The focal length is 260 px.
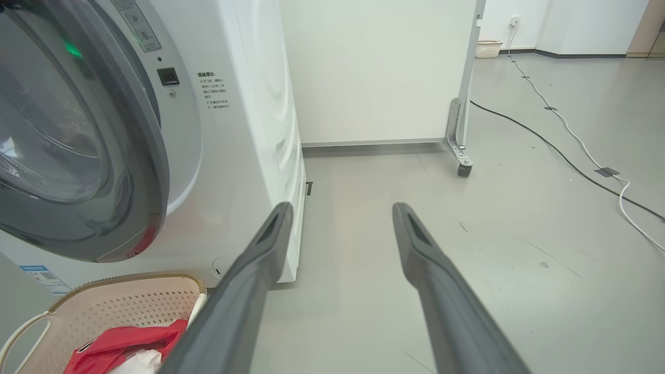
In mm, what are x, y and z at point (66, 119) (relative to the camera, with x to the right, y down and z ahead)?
(-403, -103, 370)

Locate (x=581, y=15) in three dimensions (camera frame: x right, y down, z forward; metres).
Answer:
(2.265, -1.556, 2.147)

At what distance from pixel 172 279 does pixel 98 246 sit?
135 mm

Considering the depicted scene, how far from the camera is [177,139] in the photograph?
0.361 metres

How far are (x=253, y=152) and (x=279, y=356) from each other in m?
0.370

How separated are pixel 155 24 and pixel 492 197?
2.933ft

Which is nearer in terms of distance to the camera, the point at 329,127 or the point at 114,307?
the point at 114,307

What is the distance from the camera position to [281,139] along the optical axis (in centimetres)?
51.4

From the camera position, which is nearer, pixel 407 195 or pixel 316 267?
pixel 316 267

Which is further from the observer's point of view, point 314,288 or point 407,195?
point 407,195

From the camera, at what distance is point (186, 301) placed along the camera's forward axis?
1.579 ft

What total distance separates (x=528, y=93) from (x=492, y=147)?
850 millimetres

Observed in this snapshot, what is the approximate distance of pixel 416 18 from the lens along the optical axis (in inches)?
29.18

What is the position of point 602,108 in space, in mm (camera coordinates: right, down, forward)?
(1451, -421, 1290)

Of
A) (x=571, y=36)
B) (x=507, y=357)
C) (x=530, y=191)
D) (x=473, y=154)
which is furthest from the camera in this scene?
(x=571, y=36)

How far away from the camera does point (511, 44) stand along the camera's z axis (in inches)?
102.60

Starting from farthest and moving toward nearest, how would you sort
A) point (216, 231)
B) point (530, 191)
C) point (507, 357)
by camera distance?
point (530, 191)
point (216, 231)
point (507, 357)

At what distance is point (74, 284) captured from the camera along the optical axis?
1.726ft

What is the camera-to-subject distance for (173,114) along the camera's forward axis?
13.36 inches

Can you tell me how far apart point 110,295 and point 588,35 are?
3.703m

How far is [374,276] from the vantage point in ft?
1.934

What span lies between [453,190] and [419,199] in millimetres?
126

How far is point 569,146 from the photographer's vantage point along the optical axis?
100.8 centimetres
